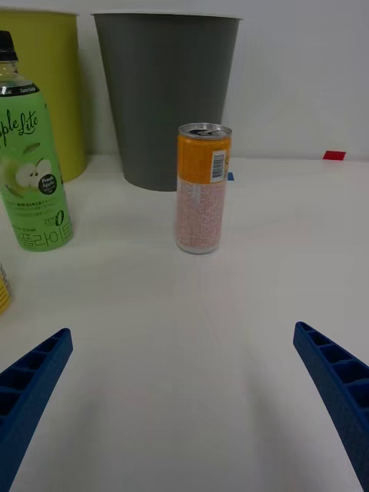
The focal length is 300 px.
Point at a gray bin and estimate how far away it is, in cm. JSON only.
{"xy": [154, 75], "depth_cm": 37.5}
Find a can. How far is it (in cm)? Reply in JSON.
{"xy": [203, 156], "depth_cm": 27.9}
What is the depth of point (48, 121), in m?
0.287
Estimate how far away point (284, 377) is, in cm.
22.7
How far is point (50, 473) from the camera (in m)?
0.173
